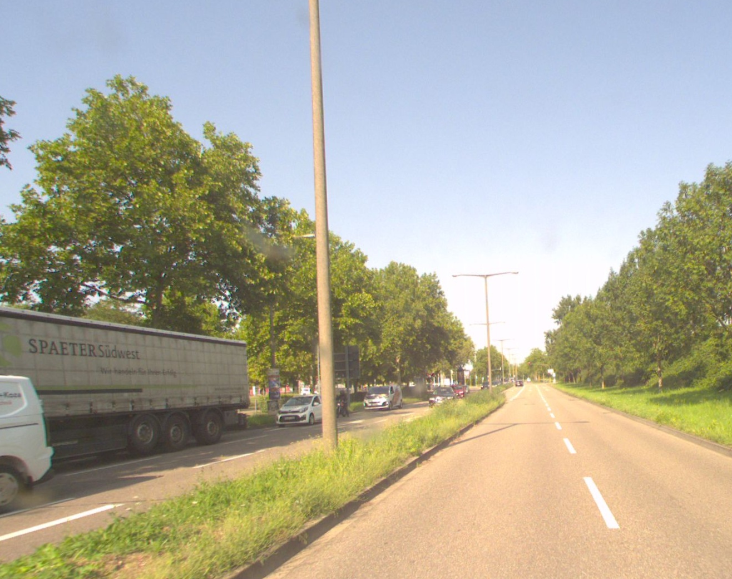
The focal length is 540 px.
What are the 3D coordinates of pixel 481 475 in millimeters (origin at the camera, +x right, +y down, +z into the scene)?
(1875, 3003, 8442)

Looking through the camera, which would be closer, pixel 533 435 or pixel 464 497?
pixel 464 497

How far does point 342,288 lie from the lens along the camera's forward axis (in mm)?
36032

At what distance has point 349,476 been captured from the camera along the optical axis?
716cm

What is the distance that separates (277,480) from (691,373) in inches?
1450

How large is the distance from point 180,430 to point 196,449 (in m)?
1.14

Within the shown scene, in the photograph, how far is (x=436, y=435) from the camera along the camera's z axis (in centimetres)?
1247

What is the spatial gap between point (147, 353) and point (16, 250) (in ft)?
25.0

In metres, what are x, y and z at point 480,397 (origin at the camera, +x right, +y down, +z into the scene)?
(6.41, 5.85, 29.32)

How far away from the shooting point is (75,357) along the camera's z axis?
14.4m

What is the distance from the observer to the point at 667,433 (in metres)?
13.3

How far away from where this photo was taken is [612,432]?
1440 centimetres

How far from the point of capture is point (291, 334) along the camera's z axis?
139 feet

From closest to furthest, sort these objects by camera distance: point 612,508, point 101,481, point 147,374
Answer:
point 612,508
point 101,481
point 147,374

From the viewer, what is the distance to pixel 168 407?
17.1 meters

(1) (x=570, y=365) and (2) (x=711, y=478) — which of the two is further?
(1) (x=570, y=365)

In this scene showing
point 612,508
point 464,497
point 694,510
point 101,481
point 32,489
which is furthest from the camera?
point 101,481

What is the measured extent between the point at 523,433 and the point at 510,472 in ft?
23.7

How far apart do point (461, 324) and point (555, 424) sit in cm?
5717

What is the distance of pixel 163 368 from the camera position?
17.2 metres

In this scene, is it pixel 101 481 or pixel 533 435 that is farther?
pixel 533 435

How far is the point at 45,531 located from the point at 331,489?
3256 mm

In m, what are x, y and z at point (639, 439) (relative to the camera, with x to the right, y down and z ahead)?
(6.97, 3.70, 12.33)
